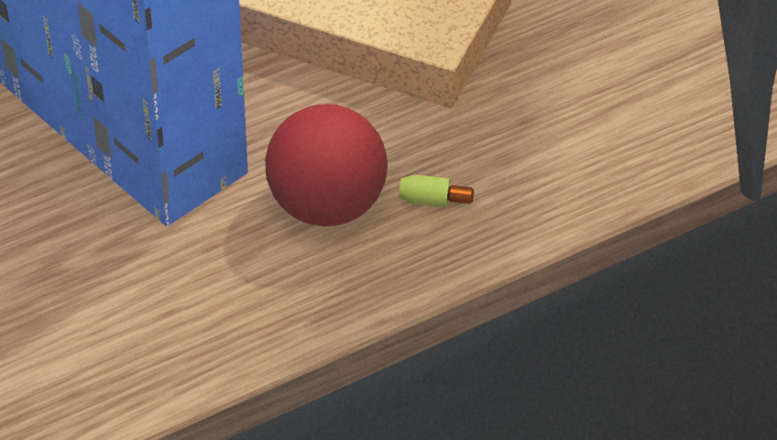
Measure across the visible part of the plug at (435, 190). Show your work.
True size ~ 4.0 cm
Endpoints: (399, 187), (473, 195)
Size in pixels = sqrt((473 - 399)**2 + (195 - 187)**2) = 74 px
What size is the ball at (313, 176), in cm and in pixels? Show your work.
True size ~ 6.3 cm
Endpoints: (283, 208), (368, 122)
Size in pixels = sqrt((368 - 283)**2 + (208 - 122)**2) = 121 px
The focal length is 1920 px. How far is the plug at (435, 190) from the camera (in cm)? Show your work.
Distance = focal length * true size / size in pixels = 1920 * 4.0 / 74 = 103.8 cm
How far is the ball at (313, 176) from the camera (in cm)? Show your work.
Distance = focal length * true size / size in pixels = 1920 * 6.3 / 121 = 100.0 cm
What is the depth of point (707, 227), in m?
2.286
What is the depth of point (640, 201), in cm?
105.2
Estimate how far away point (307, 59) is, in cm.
111.4
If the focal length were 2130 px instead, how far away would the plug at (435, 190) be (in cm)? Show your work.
Distance = focal length * true size / size in pixels = 2130 * 4.0 / 74 = 115.1 cm
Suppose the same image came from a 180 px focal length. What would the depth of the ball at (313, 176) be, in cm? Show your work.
Distance = focal length * true size / size in pixels = 180 * 6.3 / 121 = 9.4 cm
